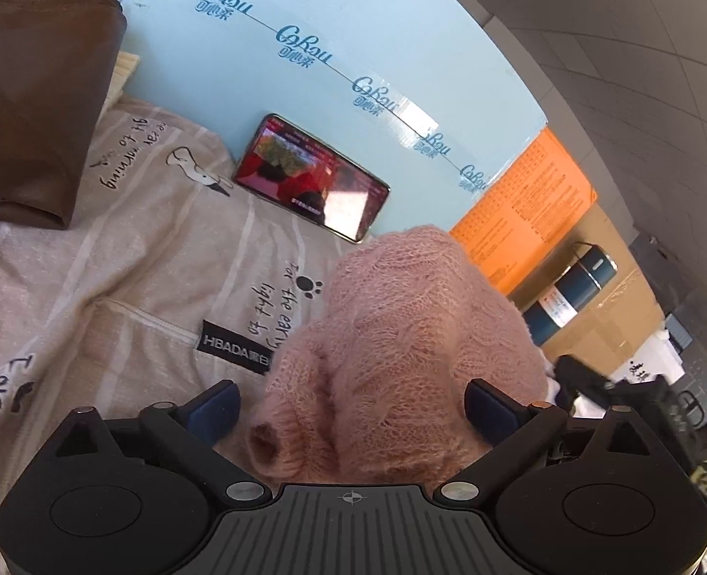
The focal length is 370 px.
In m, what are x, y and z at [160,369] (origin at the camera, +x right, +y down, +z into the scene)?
(-0.077, 0.032, 0.128)

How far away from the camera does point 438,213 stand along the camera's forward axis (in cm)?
44.5

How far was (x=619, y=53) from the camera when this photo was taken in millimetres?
1877

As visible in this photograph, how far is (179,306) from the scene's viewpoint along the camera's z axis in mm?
160

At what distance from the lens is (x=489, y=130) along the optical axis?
0.380 meters

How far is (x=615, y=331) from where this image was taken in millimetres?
643

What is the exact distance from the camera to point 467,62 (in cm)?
31.6

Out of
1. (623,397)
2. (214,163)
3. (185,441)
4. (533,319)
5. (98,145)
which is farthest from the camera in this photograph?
(533,319)

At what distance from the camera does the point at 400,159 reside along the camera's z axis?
376 mm

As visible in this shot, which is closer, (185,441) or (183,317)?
(185,441)

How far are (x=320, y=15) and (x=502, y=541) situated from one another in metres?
0.348

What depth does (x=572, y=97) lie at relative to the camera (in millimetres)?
3389

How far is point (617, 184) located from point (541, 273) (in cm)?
552.1

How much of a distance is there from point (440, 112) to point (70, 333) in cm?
37.3

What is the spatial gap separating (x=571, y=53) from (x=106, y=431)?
4018 millimetres

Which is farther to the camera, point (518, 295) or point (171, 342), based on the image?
point (518, 295)

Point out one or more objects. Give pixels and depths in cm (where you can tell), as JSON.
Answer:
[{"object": "pink knit sweater", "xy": [402, 350]}, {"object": "printed sheet", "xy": [108, 262], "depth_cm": 13.6}]

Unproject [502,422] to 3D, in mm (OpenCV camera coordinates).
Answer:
(47, 42, 104)
